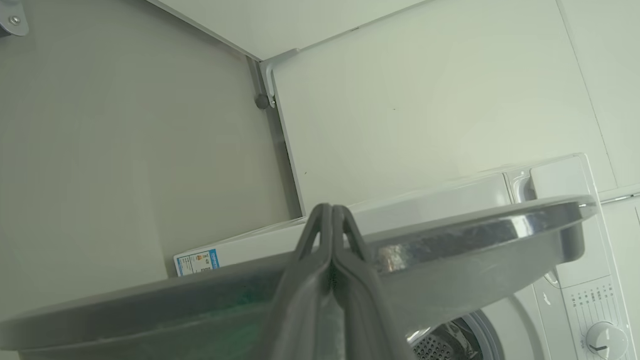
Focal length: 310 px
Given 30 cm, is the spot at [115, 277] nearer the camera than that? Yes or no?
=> no
